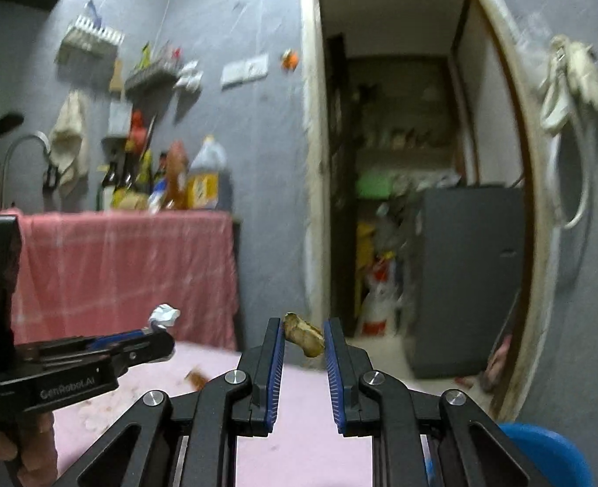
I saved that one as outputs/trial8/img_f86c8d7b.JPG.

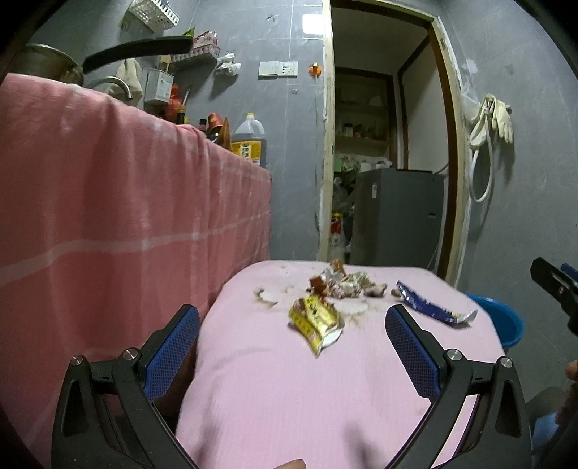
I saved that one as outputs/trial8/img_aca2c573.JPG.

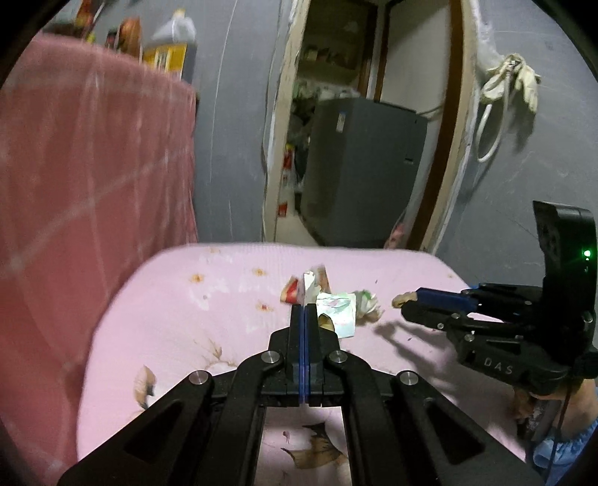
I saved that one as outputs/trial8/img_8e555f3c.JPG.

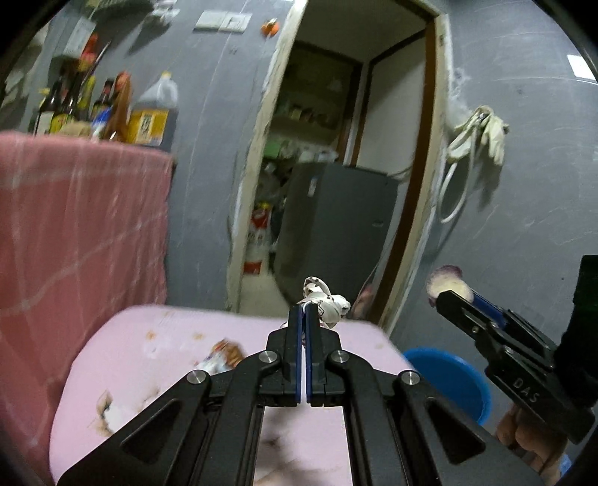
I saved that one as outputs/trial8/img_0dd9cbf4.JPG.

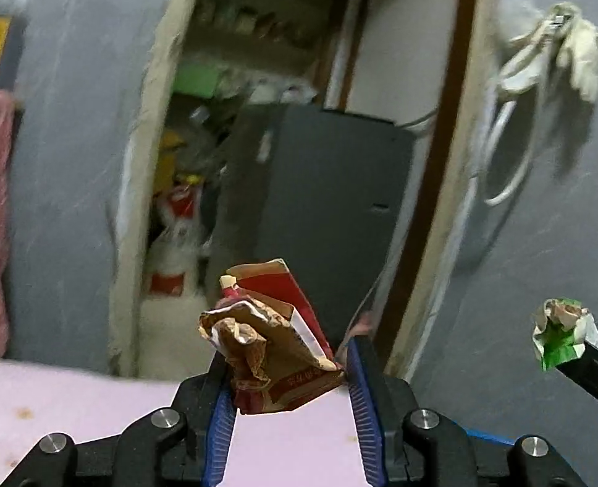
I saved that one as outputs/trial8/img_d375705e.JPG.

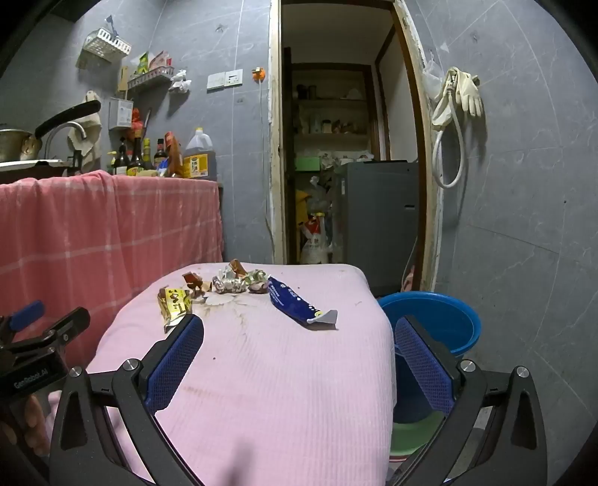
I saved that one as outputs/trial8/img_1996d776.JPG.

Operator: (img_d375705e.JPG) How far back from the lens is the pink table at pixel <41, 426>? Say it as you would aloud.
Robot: eight inches
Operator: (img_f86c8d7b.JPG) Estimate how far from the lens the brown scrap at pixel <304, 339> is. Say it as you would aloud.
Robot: five inches
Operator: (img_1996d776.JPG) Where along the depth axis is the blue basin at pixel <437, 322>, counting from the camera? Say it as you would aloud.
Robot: twenty inches
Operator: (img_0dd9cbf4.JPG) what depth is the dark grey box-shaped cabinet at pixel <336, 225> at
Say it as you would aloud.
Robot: forty-six inches
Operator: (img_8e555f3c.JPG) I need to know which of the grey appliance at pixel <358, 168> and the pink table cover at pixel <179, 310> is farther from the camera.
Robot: the grey appliance
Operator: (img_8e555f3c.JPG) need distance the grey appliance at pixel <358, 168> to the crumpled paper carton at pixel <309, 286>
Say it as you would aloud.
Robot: forty inches
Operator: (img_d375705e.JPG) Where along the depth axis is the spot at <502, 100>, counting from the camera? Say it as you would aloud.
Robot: twenty-eight inches
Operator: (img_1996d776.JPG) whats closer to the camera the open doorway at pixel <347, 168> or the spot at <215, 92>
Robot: the spot at <215, 92>
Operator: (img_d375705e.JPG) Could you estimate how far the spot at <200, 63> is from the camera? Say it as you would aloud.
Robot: sixty-seven inches
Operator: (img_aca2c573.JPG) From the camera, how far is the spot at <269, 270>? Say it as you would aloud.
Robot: eighteen inches
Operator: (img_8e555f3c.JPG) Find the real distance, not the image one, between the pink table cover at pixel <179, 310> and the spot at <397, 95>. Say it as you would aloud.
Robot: sixty-nine inches
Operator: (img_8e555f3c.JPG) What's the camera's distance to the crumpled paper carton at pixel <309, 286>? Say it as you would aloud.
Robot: six inches
